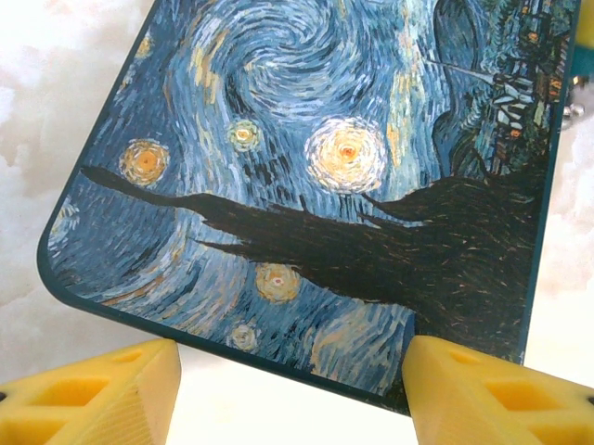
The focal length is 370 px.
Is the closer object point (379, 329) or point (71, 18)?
point (379, 329)

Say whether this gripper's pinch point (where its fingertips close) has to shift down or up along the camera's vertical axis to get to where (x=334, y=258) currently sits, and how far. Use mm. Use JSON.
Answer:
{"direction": "up", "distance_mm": 25}

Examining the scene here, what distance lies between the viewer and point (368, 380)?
0.095 m

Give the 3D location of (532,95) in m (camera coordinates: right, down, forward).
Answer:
(0.083, -0.044, 0.124)

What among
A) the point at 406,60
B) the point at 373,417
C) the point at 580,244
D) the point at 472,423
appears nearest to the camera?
the point at 472,423

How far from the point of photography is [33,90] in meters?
0.169

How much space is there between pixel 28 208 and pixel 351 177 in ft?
0.465

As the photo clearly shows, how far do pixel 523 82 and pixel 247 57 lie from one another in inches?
3.77

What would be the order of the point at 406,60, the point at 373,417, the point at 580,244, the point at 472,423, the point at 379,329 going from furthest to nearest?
the point at 580,244
the point at 373,417
the point at 406,60
the point at 379,329
the point at 472,423

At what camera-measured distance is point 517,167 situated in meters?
0.116

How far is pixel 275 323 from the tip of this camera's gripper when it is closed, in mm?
10

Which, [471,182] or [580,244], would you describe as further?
[580,244]

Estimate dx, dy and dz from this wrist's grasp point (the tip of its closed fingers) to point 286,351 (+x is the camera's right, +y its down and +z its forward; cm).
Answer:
(-0.2, -0.1, 0.3)

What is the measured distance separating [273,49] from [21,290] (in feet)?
0.464

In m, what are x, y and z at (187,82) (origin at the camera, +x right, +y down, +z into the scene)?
(-0.034, -0.046, 0.118)

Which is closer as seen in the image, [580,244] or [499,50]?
[499,50]

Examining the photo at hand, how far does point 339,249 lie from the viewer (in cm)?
10.7

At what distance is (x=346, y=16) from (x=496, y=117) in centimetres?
6.2

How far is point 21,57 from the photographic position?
17.2 cm

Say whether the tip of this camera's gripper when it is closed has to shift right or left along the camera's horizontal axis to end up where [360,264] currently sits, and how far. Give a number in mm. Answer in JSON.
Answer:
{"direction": "right", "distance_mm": 19}

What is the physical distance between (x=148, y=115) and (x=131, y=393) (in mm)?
82

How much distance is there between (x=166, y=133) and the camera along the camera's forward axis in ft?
0.371

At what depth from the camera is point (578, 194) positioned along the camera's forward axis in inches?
7.15

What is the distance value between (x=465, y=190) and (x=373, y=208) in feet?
0.098

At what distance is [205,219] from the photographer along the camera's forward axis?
107 mm

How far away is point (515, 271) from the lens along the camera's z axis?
0.339ft

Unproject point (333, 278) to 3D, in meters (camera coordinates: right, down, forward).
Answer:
(0.012, 0.015, 0.103)
